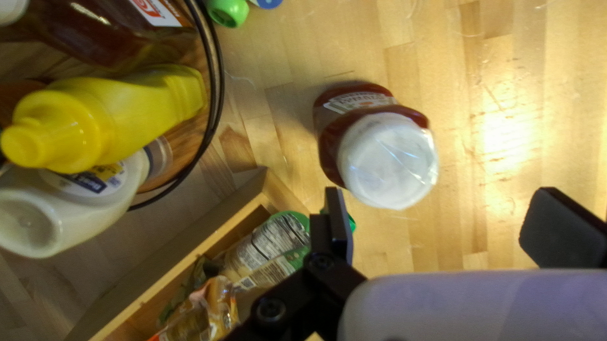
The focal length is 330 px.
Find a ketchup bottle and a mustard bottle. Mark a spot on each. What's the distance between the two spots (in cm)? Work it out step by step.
Ketchup bottle: at (378, 155), depth ≈ 17.4 cm
Mustard bottle: at (87, 120), depth ≈ 15.6 cm
Difference in the image plane ≈ 14.2 cm
Depth difference = 17.4 - 15.6 = 1.8 cm
Total distance = √(difference in the image plane² + depth difference²) = √(14.2² + 1.8²) = 14.3 cm
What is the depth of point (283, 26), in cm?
28.7
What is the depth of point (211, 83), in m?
0.261
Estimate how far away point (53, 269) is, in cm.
38.0
